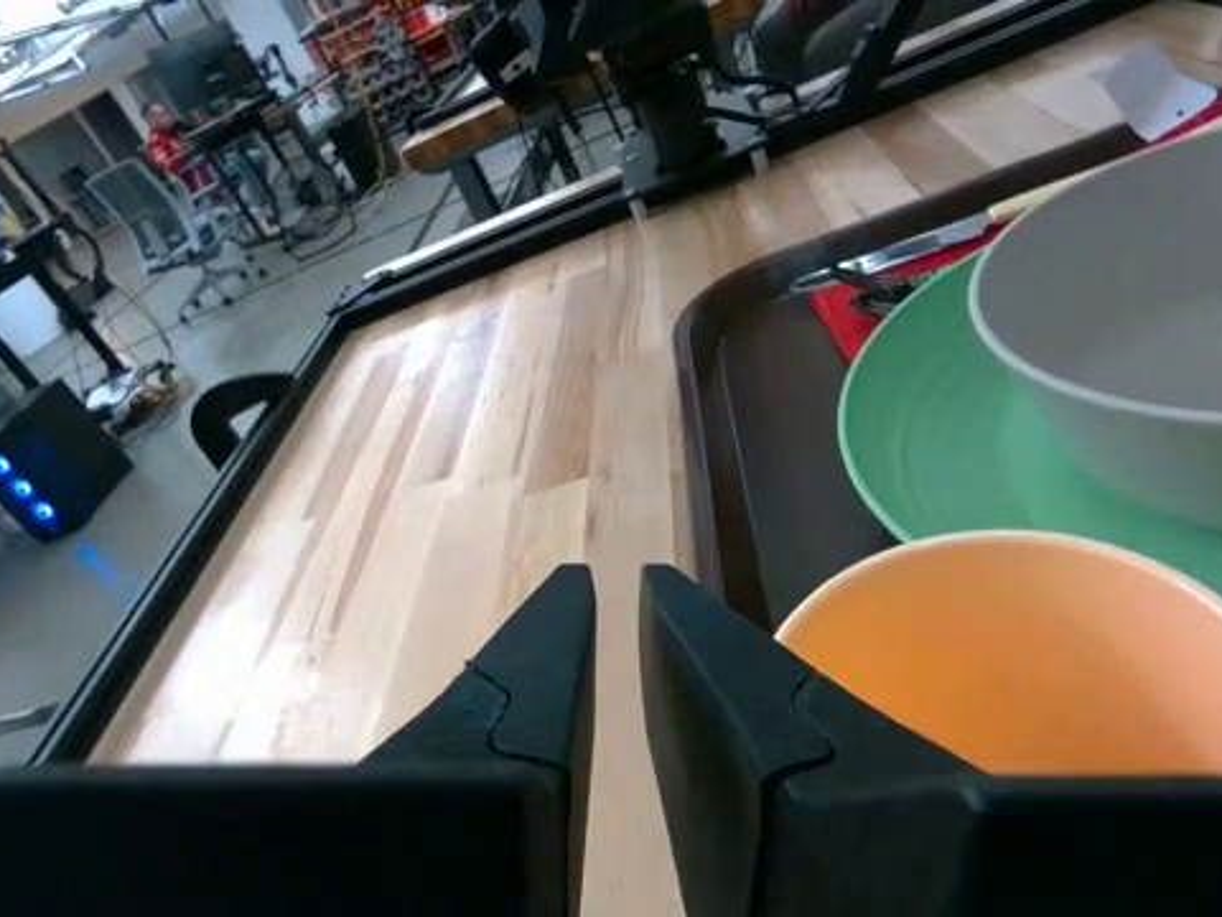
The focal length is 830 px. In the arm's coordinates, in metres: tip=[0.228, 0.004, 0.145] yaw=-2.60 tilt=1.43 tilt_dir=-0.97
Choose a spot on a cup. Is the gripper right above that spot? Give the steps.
Cup: pixel (1039, 648)
Spot straight below the gripper: below the image
Offset right in the image ≈ 0.067 m
Offset up in the image ≈ 0.052 m
Image right, in the arm's axes = (cos(yaw), sin(yaw)) = (cos(-2.60), sin(-2.60)) = (-0.857, -0.516)
Image up, in the arm's axes = (-sin(yaw), cos(yaw)) = (0.516, -0.857)
Move = offset right · image right + offset up · image up = 0.067 · (-0.857, -0.516) + 0.052 · (0.516, -0.857) = (-0.031, -0.079) m
New position = tip + move = (0.228, 0.004) + (-0.031, -0.079) = (0.197, -0.075) m
Distance to move = √((-0.031)² + (-0.079)²) = 0.085 m
Lined up (within 0.02 m)? 0.085 ≥ 0.02, so no
